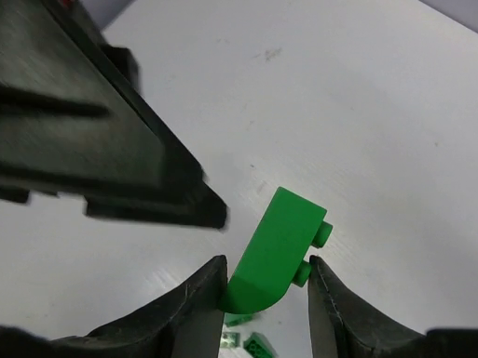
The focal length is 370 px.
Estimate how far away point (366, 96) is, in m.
0.449
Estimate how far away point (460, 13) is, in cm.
44.3
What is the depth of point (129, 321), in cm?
8.3
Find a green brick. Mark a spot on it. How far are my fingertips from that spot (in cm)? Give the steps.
Where the fingertips would meet: at (266, 264), depth: about 14.9 cm
Green brick: at (292, 226), depth: about 12.6 cm
Ahead = object depth - fingertip depth = 12.6 - 14.9 = -2.3 cm
Right of the fingertips: about 1.0 cm
Down from the fingertips: about -1.6 cm
Straight-line distance = sqrt(ahead^2 + right^2 + down^2) = sqrt((-2.3)^2 + 1.0^2 + (-1.6)^2) = 3.0 cm
